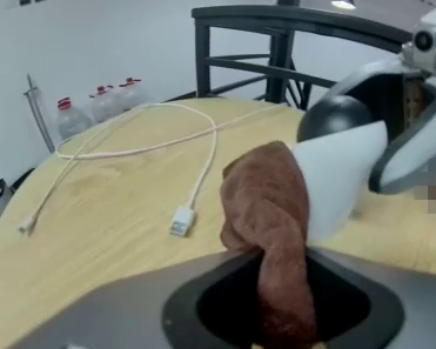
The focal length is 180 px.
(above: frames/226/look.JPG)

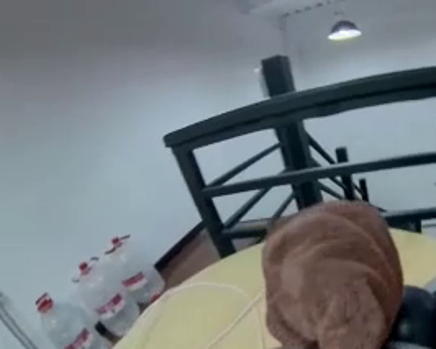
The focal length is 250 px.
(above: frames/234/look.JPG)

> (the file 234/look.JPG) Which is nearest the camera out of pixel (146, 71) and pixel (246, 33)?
Pixel (146, 71)
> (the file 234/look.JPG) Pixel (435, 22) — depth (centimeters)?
341.8 cm
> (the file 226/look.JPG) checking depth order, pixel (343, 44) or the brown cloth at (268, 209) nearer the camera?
The brown cloth at (268, 209)
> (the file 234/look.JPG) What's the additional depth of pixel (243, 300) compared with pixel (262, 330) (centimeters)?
7.2 cm
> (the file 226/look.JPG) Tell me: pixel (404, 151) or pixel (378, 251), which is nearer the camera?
Pixel (404, 151)
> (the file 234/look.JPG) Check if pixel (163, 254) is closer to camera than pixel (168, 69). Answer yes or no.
Yes
